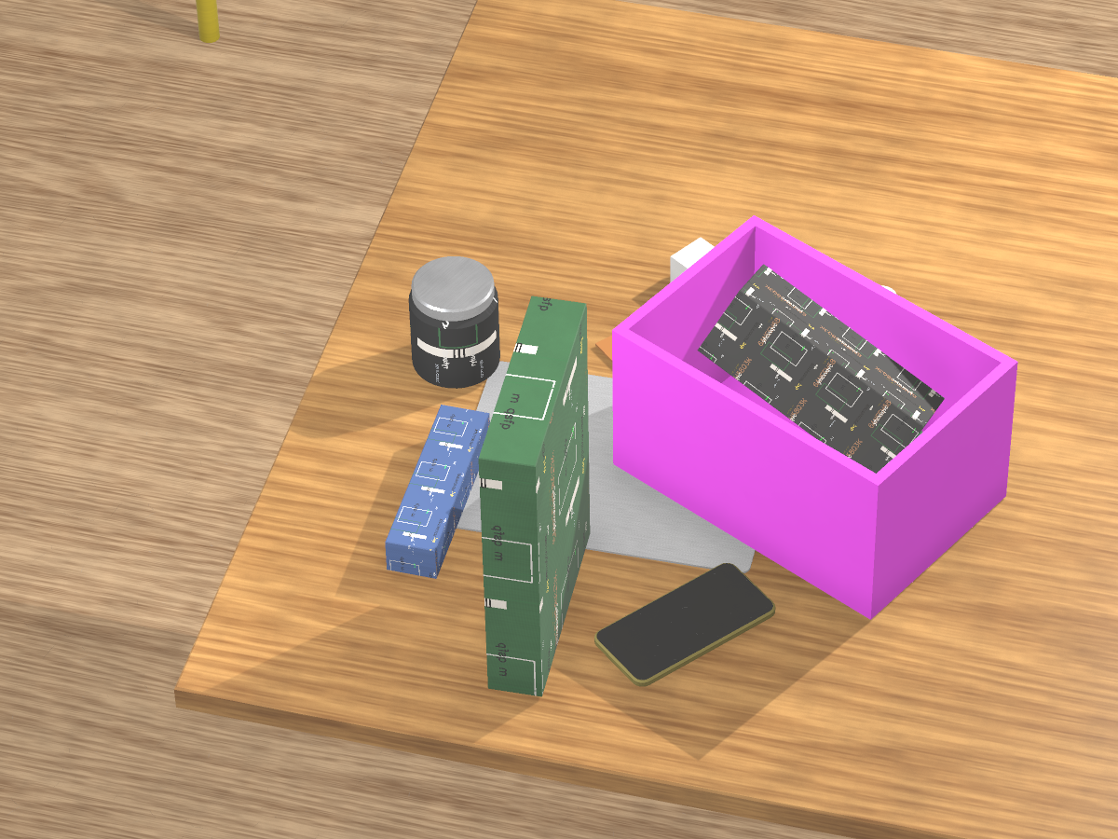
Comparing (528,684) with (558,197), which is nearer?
(528,684)

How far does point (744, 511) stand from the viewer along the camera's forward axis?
3.700 meters

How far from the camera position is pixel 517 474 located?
341.1 cm

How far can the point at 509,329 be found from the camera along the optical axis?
393.6 cm

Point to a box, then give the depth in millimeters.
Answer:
[819,372], 3650 millimeters

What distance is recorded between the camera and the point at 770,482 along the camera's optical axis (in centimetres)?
364.8

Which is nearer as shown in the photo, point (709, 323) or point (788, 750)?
point (788, 750)

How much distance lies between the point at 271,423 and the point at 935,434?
65.04 inches

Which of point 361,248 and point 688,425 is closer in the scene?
point 688,425

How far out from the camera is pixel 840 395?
3.651 meters

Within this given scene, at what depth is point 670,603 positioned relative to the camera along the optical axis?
12.031 ft

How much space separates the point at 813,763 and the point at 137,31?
7.804 ft

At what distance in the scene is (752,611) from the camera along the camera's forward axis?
12.005 ft

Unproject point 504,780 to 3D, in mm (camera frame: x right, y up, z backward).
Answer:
(-62, -408, -4676)

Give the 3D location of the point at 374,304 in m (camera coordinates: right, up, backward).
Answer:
(-0.176, 0.110, -3.964)

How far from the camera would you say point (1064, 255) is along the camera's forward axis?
13.114 ft

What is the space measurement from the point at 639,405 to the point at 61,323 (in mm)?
1662

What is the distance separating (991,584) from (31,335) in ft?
6.114
